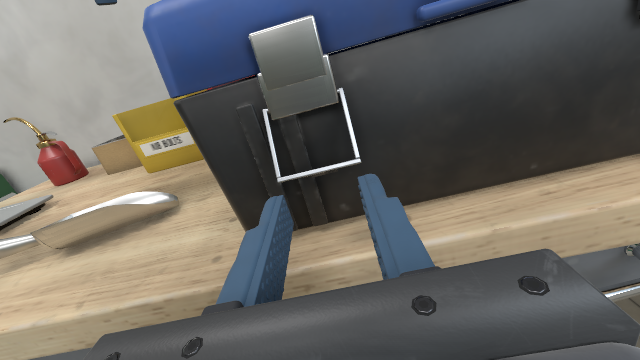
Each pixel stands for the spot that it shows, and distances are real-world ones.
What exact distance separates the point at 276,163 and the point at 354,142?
0.051m

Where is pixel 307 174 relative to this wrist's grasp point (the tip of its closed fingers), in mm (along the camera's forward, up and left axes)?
(17, 15, 10)

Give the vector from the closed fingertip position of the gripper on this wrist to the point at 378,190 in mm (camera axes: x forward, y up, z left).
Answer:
(-26, 7, -25)

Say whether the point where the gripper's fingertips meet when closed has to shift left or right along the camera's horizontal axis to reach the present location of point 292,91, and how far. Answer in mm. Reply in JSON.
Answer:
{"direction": "left", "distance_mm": 20}

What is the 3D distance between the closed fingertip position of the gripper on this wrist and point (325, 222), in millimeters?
66

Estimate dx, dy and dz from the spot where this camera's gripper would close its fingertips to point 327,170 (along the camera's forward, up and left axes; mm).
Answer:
(16, 18, -2)

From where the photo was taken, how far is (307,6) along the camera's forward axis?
0.513 ft

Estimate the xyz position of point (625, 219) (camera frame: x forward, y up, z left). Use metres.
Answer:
(0.169, -0.025, -0.190)

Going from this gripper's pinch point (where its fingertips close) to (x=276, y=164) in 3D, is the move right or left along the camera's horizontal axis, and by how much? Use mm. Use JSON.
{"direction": "left", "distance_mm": 30}

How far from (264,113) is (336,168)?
59mm

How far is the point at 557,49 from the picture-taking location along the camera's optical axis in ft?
0.544

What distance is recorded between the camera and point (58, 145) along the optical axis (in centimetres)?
69.6

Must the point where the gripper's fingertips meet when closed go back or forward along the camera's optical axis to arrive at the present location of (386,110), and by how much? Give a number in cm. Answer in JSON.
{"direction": "forward", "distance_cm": 2.9}

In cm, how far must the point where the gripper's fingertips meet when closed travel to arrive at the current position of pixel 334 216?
7.1

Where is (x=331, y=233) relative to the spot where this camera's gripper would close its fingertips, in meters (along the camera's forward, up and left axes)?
(0.061, -0.030, -0.007)

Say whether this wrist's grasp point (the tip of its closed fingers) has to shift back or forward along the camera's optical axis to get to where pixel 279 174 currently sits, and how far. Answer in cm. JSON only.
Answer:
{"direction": "forward", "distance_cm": 2.0}

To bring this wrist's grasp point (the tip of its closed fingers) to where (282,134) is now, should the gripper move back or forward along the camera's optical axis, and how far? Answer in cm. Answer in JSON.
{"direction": "forward", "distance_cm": 3.6}

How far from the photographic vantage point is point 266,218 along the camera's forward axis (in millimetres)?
130

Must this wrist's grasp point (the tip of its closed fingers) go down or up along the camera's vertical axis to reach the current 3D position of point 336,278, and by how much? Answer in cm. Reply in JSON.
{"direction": "down", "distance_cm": 5.7}
